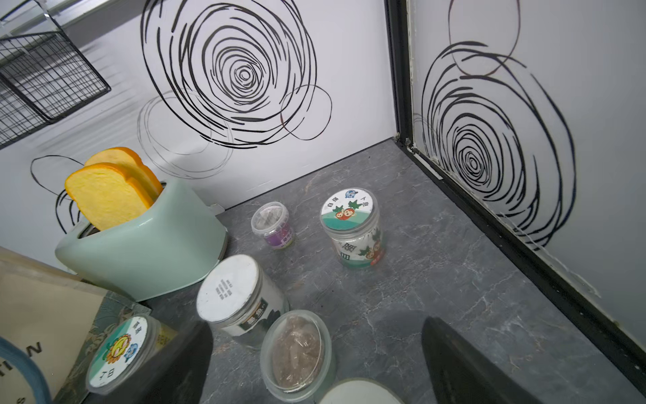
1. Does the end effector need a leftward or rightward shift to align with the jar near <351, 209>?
right
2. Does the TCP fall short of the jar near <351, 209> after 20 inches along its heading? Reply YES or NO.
NO
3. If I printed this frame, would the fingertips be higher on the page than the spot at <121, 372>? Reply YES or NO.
YES
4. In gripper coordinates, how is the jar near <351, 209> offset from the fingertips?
right by 1.8 inches, down by 2.4 inches, forward by 8.5 inches
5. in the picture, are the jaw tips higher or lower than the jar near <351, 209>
lower
